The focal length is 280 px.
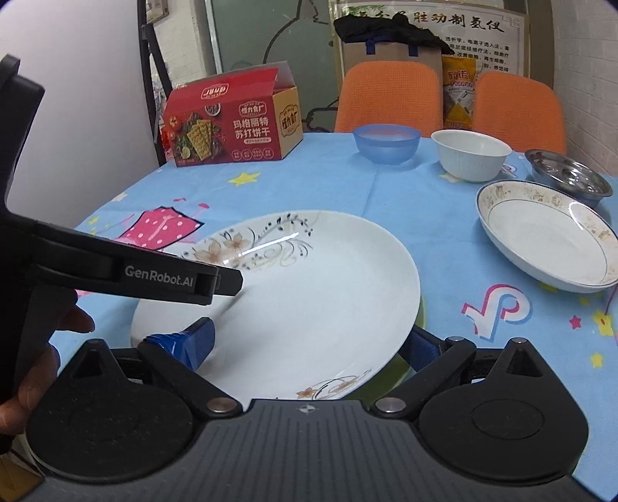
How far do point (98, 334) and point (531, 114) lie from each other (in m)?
1.160

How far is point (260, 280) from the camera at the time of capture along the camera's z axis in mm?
191

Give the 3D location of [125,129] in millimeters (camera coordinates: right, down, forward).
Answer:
(-480, -317, 593)

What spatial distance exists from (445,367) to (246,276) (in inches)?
5.87

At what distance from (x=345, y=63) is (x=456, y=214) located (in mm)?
1110

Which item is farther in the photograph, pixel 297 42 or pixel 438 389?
pixel 297 42

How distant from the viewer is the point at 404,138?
41.2cm

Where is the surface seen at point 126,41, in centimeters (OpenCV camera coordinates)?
(-46.3, -53.0, 47.3)

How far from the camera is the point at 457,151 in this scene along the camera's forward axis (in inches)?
11.92

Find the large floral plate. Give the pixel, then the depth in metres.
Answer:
[309,293], 0.176 metres

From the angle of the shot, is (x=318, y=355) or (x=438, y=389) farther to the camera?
(x=318, y=355)

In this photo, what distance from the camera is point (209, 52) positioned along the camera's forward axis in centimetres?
141.9

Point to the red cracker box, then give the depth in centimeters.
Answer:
(231, 128), 43.8 centimeters

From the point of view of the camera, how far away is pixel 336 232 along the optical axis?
19.9 centimetres

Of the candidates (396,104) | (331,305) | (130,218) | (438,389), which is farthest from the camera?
(396,104)

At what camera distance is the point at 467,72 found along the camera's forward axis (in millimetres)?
962

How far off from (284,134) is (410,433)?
0.469 m

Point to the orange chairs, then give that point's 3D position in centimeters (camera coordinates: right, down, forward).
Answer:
(390, 100), at (26.6, -49.0, 82.8)

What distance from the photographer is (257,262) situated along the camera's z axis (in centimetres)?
20.4

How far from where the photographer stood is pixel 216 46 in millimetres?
1379
